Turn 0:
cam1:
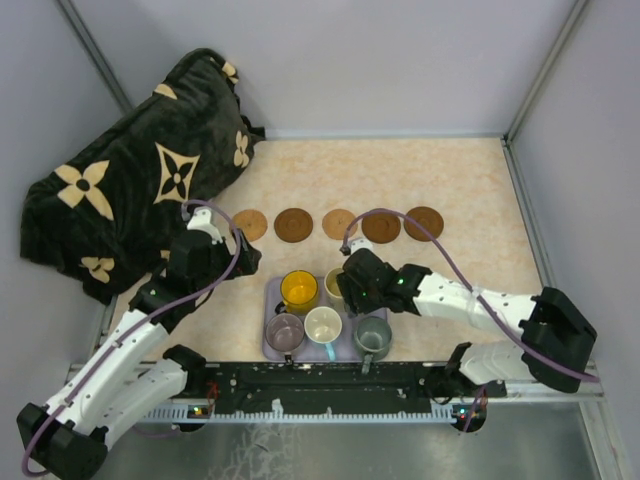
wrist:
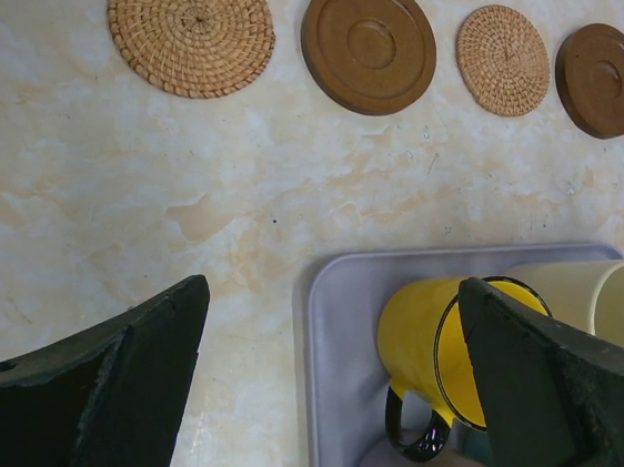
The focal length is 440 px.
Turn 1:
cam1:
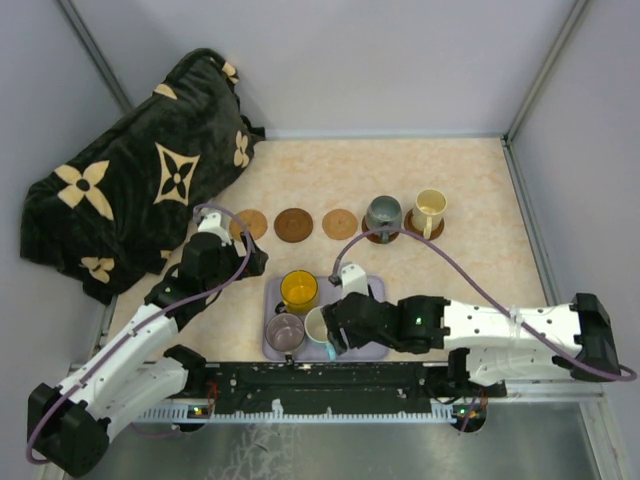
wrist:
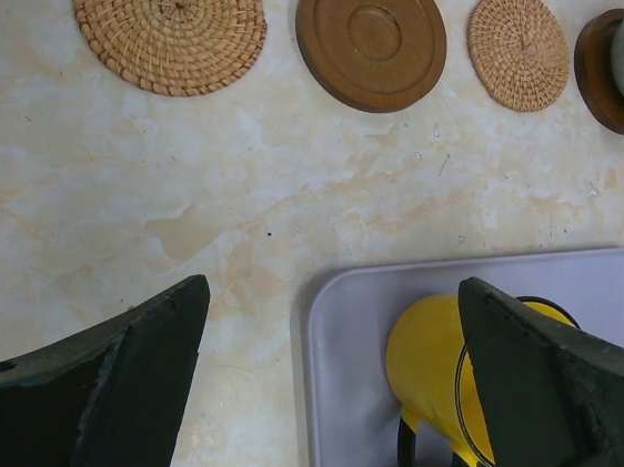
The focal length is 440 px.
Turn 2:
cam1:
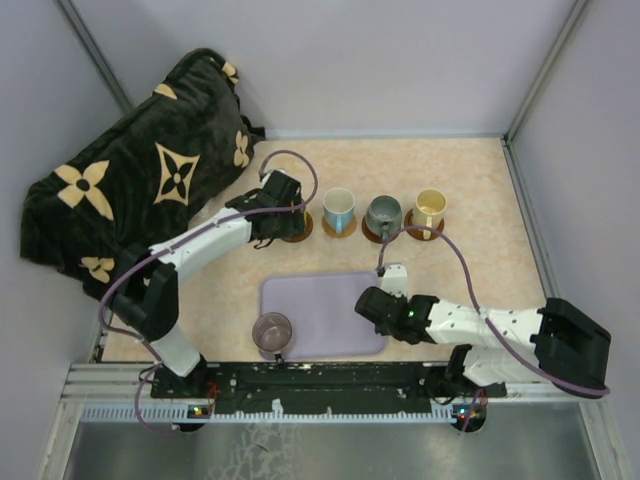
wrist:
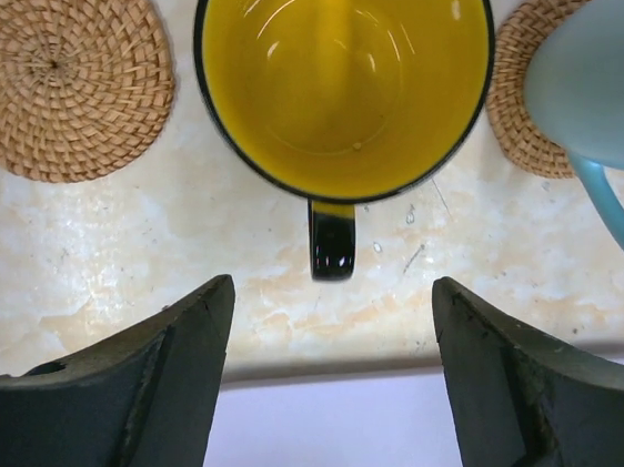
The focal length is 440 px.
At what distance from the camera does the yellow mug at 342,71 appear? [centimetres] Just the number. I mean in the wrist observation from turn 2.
20.7
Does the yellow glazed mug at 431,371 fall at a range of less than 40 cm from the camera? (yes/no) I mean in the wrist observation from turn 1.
yes
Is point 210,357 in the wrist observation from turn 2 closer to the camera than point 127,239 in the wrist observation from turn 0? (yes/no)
yes
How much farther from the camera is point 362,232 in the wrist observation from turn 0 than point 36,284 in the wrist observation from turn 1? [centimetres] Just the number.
9.1
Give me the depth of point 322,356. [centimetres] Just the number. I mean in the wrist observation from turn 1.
26.8
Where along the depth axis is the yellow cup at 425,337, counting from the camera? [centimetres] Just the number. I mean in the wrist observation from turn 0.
24.6
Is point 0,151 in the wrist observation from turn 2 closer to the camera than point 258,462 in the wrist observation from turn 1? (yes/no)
yes
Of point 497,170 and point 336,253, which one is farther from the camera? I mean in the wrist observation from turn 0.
point 497,170
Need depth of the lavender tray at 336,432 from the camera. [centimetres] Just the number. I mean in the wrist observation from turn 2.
26.3
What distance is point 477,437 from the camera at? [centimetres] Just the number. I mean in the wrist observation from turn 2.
10.1
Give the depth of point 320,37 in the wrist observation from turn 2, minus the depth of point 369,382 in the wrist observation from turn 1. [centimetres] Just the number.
-7.4
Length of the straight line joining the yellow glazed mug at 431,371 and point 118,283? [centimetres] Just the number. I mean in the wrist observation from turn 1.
17.5
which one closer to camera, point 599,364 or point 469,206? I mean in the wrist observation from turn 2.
point 599,364
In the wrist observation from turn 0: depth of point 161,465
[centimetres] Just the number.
11.4
